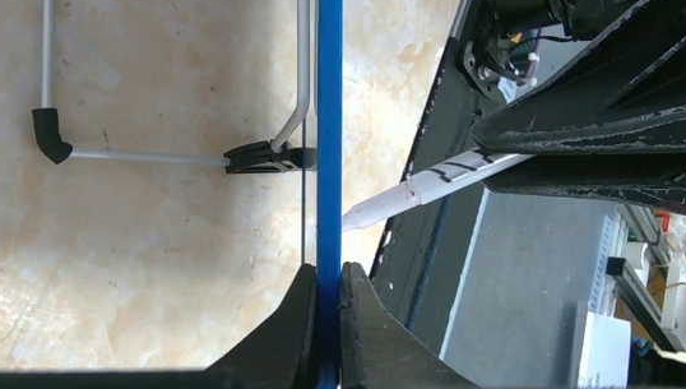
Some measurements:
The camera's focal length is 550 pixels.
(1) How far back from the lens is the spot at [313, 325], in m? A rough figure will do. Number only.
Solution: 0.10
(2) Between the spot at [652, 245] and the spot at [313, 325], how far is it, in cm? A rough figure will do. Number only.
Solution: 104
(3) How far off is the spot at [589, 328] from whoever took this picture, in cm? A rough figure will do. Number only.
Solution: 74
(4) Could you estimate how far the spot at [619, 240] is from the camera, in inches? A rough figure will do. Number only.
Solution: 35
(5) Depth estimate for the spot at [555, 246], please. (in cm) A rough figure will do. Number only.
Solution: 70
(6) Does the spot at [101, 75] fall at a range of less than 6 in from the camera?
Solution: No
